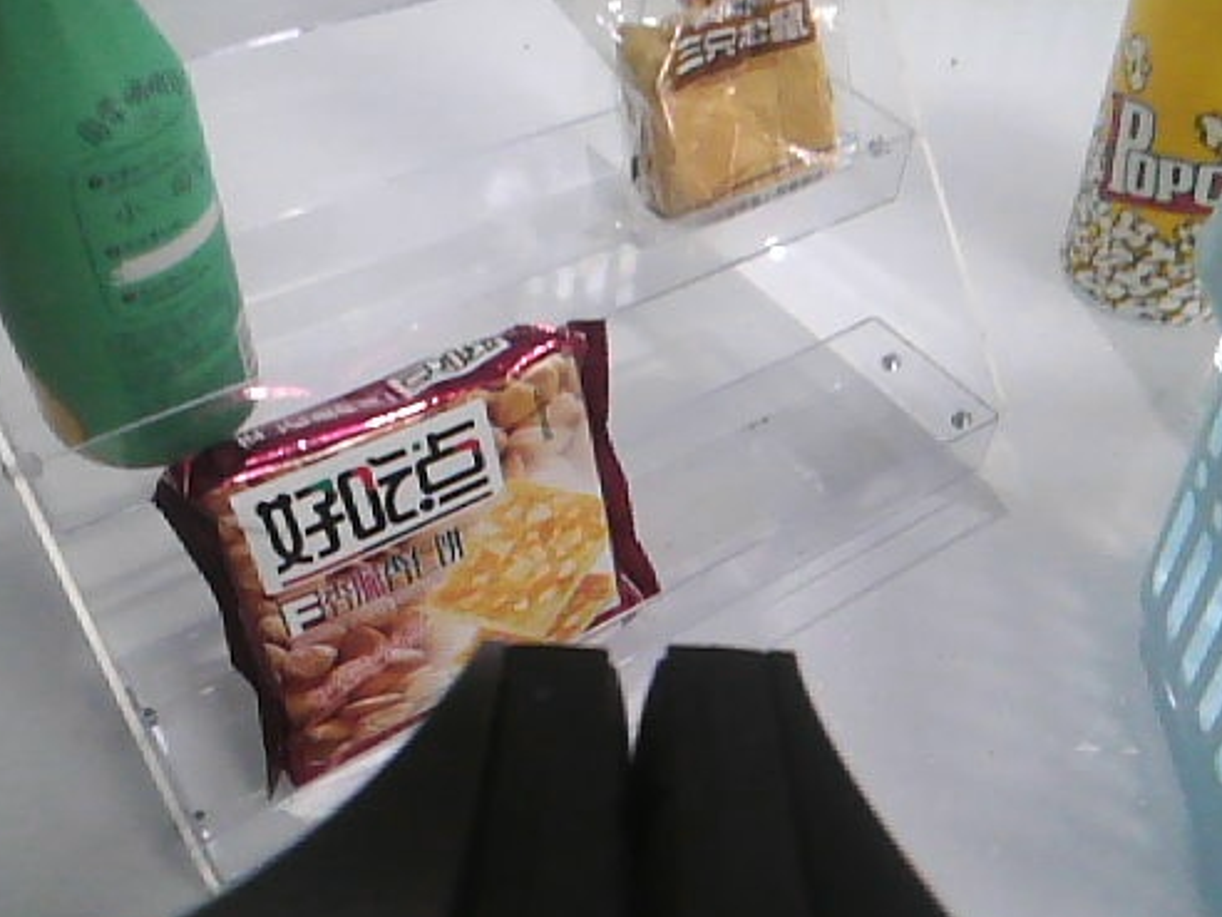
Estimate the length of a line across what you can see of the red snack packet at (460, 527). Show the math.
Real span ≈ 13.7 cm
Edges: (226, 628), (616, 461)
Apparent span = sqrt((616 - 226)^2 + (628 - 461)^2) = 424 px
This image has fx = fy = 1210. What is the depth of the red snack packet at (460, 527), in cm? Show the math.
Distance = focal length * real span / apparent span = 1210 * 13.7 / 424 = 39.1 cm
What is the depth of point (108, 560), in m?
0.482
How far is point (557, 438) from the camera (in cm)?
39.6
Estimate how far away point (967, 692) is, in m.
0.454
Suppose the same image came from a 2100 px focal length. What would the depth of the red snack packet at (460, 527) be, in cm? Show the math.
Distance = focal length * real span / apparent span = 2100 * 13.7 / 424 = 67.9 cm
